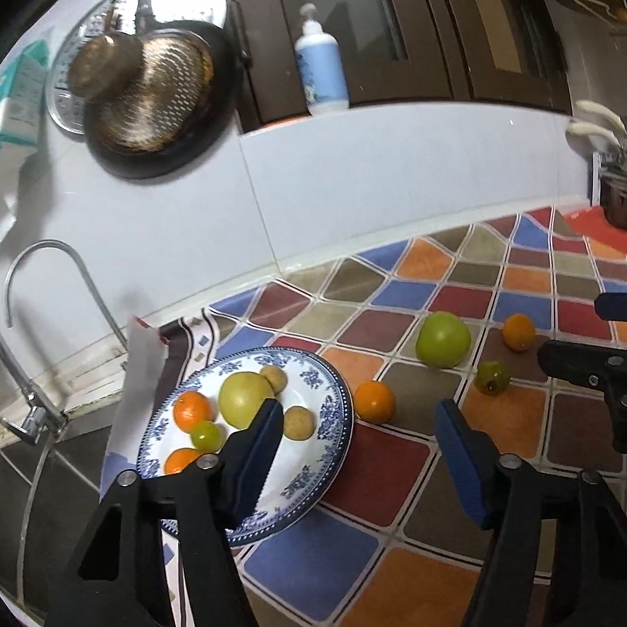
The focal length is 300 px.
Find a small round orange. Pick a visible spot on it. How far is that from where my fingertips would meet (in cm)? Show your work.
Where the fingertips would meet: pixel (357, 404), depth ~ 13.1 cm
Small round orange: pixel (374, 399), depth ~ 21.8 cm
Forward = object depth - fingertip depth = 21.8 - 13.1 = 8.7 cm
Right of the fingertips ~ 1.2 cm
Down from the fingertips ~ 1.9 cm
Distance = sqrt(forward**2 + right**2 + down**2) = sqrt(8.7**2 + 1.2**2 + 1.9**2) = 9.0 cm
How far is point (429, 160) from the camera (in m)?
0.391
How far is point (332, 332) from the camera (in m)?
0.343
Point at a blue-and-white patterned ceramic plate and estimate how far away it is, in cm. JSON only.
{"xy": [304, 469], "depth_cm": 19.5}
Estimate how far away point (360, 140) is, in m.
0.349
